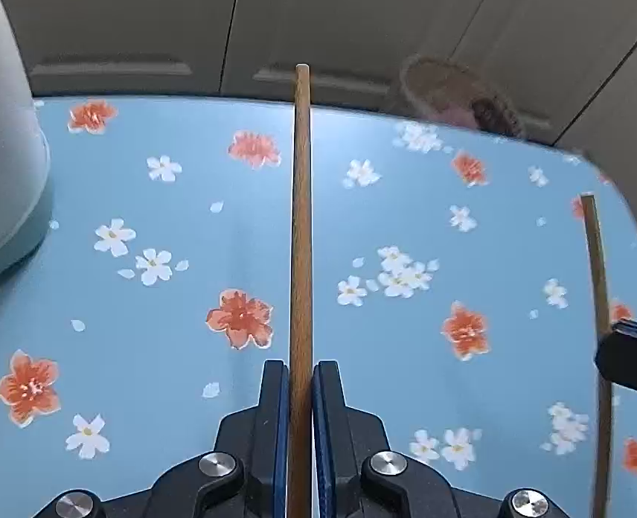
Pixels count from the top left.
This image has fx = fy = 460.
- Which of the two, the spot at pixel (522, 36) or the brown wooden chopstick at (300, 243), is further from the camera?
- Probably the spot at pixel (522, 36).
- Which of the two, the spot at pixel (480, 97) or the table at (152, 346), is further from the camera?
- Probably the spot at pixel (480, 97).
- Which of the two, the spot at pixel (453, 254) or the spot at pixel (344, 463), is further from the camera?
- Probably the spot at pixel (453, 254).
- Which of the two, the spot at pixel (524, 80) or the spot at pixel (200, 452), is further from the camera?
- Probably the spot at pixel (524, 80).
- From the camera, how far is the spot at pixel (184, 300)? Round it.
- Maybe 8 inches.
